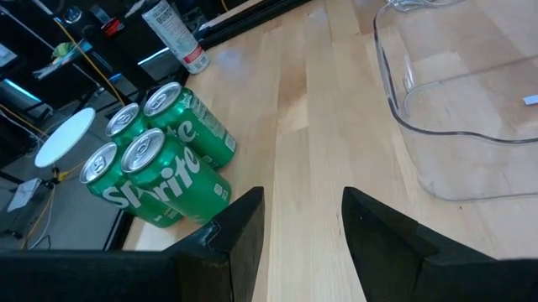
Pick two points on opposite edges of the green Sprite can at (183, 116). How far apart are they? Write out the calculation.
Real size ≈ 12.8 cm
Endpoints: (152, 94), (234, 152)
Size in the image = √((234 - 152)² + (152 - 94)²) = 100 px
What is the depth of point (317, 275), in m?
0.242
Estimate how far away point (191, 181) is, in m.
0.286
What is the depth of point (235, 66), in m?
0.552
